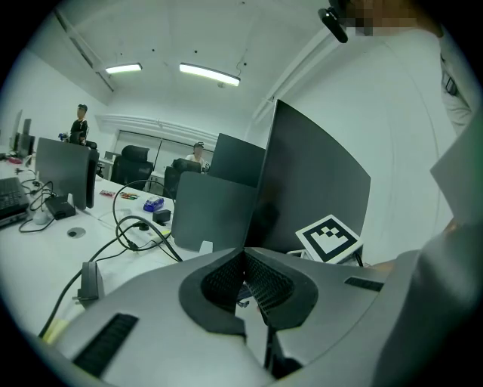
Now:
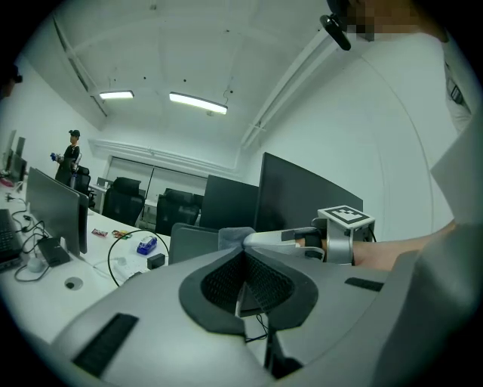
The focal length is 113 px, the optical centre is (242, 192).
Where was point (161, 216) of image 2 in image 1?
[169, 187]
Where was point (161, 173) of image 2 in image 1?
[169, 145]
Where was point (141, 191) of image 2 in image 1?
[149, 161]
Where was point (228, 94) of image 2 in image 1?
[241, 66]
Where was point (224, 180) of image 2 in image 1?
[234, 139]
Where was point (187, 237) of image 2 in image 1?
[195, 181]
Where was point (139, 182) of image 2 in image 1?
[147, 150]
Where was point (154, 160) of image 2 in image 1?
[162, 133]
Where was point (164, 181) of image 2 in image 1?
[172, 153]
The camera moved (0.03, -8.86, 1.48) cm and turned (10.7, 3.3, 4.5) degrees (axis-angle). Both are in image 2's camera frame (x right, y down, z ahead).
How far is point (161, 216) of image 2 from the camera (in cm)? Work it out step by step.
In image 1: (169, 187)
Lens distortion: too large to triangulate
Estimated depth ≈ 128.5 cm
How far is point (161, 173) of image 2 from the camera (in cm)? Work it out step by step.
In image 1: (169, 145)
Lens distortion: too large to triangulate
Estimated depth ≈ 307.9 cm
